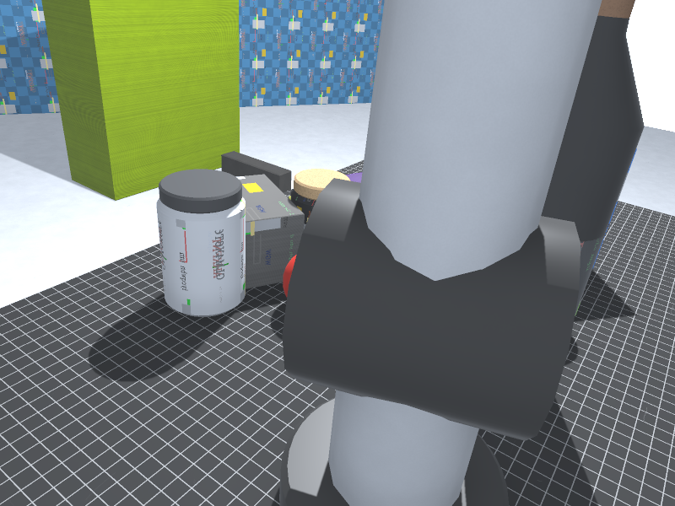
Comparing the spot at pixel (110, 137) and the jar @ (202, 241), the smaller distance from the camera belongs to the jar @ (202, 241).
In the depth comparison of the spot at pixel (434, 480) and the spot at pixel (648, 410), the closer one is the spot at pixel (434, 480).
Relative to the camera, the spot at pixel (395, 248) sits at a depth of 22.6 centimeters.
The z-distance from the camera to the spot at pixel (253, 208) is 54.8 centimeters.
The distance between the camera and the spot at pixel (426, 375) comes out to 22.7 centimeters.
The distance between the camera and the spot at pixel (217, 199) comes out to 45.4 centimeters.
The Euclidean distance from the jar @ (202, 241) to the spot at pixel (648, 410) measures 41.0 centimeters.
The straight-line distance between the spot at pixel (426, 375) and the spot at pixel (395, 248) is 5.7 centimeters.
